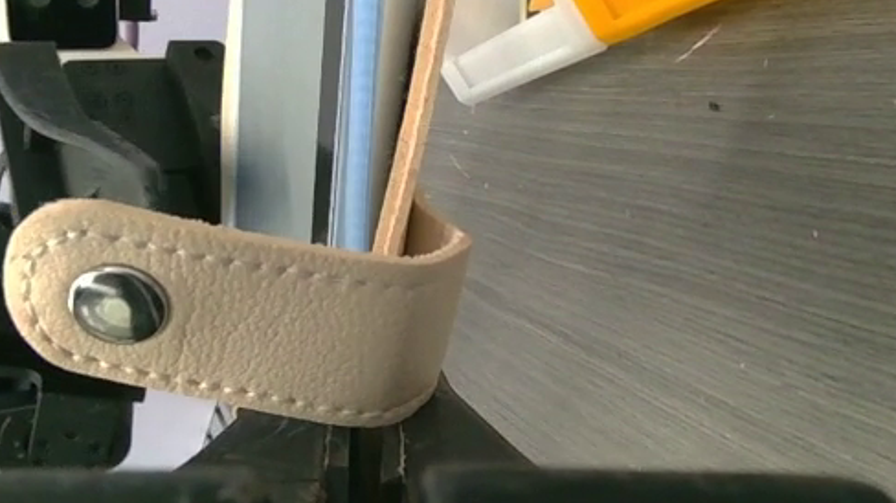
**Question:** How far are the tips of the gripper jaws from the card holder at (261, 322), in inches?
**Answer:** 2.6 inches

